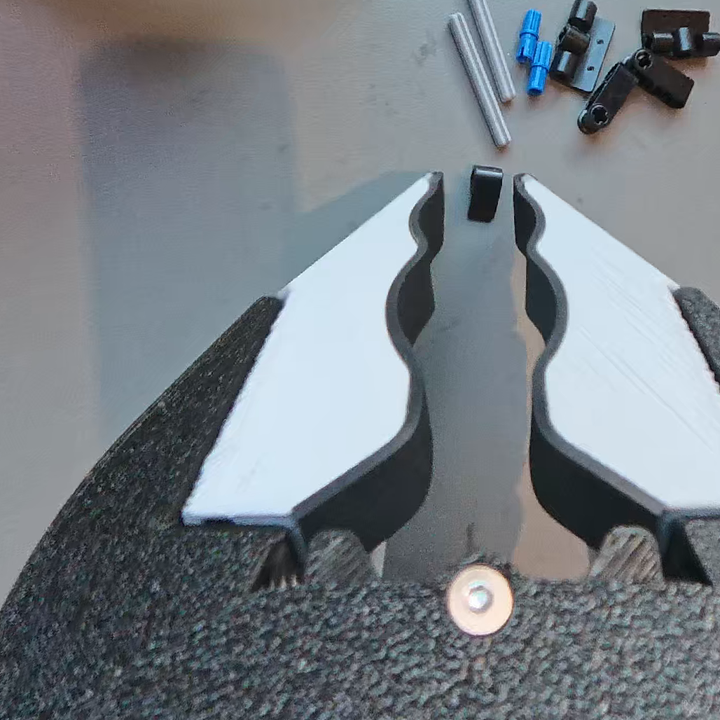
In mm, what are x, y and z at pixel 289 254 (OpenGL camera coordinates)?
(-17, 29, -156)

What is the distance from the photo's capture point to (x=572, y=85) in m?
0.15

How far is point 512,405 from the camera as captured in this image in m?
0.16

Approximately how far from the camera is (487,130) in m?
0.15

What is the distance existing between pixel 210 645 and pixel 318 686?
0.034ft

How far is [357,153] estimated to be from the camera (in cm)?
15.1

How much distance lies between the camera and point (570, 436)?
0.233 feet

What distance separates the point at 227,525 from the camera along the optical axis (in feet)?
0.24

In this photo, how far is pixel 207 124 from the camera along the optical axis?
14.9cm

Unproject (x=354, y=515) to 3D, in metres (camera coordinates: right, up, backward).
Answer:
(0.001, -0.017, -0.073)

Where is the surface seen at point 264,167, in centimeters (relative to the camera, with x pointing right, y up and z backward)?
(-2.4, 5.2, -15.2)

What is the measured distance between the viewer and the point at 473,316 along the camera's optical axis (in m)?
0.16

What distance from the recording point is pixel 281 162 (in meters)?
0.15
